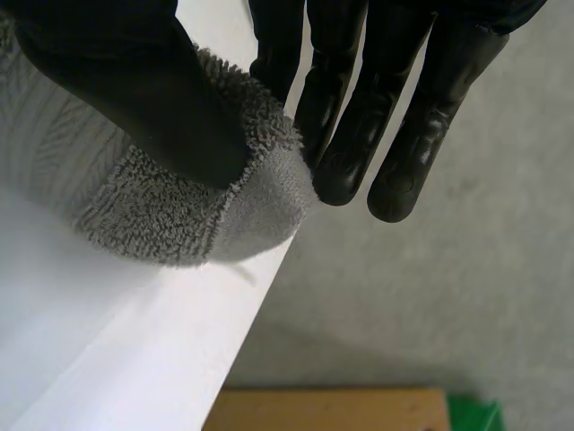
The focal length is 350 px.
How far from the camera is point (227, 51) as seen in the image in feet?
1.680
